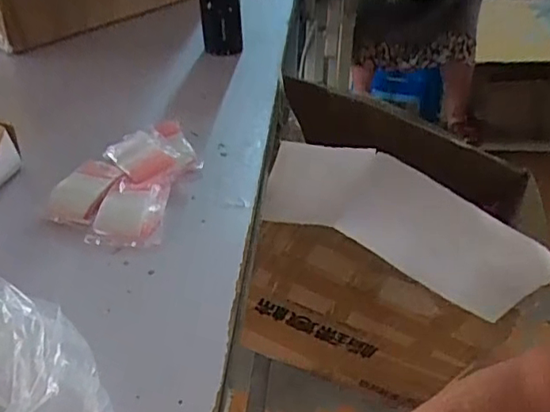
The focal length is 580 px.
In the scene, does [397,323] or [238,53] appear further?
[397,323]

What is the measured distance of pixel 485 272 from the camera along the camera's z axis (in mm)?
1000

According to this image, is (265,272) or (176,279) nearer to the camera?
(176,279)

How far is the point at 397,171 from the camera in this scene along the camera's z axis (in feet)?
2.916

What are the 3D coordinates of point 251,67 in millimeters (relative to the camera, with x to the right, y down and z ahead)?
(-39, -233, 976)

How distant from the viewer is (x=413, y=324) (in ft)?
3.660

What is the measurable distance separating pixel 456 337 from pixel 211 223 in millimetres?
689

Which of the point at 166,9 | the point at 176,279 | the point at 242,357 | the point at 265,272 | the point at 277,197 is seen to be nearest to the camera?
the point at 176,279

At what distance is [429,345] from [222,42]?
0.705 metres

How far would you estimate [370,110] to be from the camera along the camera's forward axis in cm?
124.5

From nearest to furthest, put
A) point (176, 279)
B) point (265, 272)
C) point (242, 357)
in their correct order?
point (176, 279) → point (265, 272) → point (242, 357)

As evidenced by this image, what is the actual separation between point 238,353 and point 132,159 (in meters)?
0.666

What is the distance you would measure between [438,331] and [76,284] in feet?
2.460

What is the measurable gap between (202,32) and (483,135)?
172.6 centimetres

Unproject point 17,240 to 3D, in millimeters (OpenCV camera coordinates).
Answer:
(-280, 37, 628)

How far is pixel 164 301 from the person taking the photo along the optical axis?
609 millimetres

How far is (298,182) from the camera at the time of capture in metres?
0.871

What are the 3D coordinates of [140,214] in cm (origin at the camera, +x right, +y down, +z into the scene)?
(-14.6, 0.9, 62.9)

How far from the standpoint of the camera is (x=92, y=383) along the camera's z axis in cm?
44.2

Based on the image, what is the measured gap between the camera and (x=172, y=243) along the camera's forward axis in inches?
24.11

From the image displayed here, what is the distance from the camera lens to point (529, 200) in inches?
53.36

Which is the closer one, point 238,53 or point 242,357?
point 238,53

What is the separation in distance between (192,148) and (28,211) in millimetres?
207
